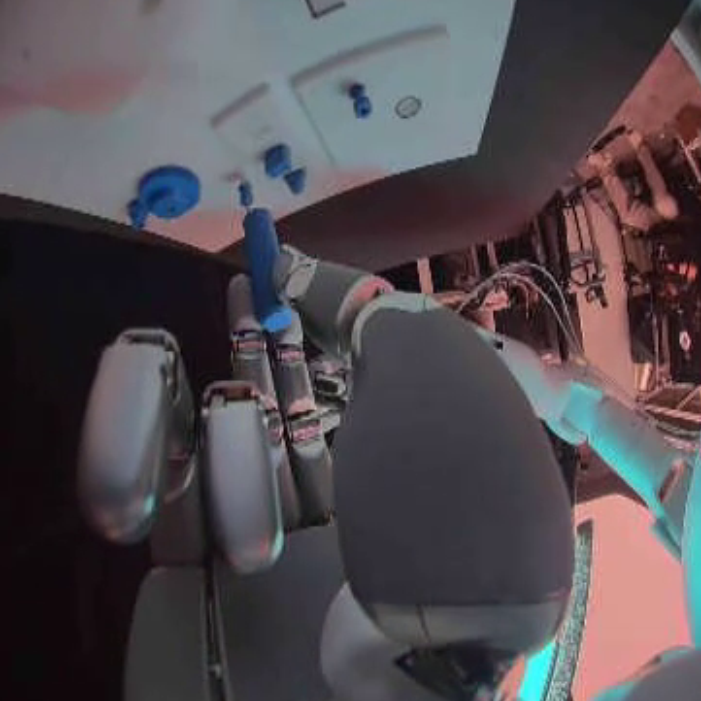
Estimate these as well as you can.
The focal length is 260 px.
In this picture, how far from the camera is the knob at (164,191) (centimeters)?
approx. 19.1 cm
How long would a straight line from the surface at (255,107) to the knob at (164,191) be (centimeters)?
approx. 10.9 cm
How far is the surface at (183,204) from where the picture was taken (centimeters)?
approx. 21.4 cm
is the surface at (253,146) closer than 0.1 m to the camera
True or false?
false
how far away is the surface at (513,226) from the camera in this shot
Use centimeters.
approx. 51.0 cm
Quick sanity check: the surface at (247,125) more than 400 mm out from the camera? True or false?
false
